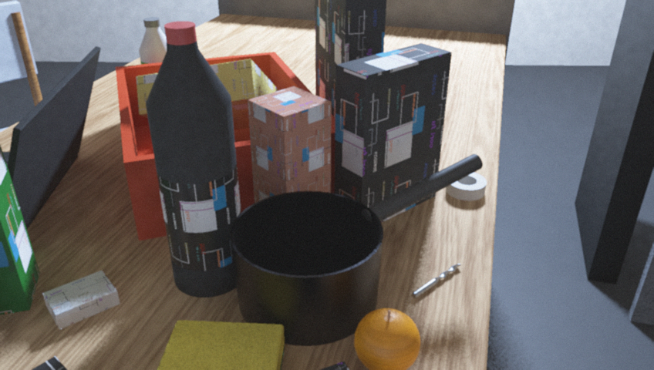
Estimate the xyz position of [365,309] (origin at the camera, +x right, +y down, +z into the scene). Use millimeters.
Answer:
(43, 137, 633)

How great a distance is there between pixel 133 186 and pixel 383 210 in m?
0.33

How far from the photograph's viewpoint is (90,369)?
0.59 metres

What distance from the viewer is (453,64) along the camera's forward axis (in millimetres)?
1457

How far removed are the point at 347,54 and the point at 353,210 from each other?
0.937 feet

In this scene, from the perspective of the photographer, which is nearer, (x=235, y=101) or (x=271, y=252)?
(x=271, y=252)

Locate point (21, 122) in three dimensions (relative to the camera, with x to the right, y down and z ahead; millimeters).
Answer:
(-347, -71, 655)

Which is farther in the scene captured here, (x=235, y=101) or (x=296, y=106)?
(x=235, y=101)

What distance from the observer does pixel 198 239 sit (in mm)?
643

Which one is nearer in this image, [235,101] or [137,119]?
[235,101]

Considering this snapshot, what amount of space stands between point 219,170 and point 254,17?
4.499ft

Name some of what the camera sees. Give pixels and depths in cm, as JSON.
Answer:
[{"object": "pot", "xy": [319, 248], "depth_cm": 75.2}, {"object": "box", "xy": [389, 121], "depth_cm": 75.1}]

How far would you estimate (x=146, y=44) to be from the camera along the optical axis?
1.09 meters

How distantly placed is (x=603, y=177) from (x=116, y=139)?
1.57m

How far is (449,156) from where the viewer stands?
3.316 feet

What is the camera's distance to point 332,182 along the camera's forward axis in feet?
2.77

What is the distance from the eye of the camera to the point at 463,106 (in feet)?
3.97

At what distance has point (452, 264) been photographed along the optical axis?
742mm
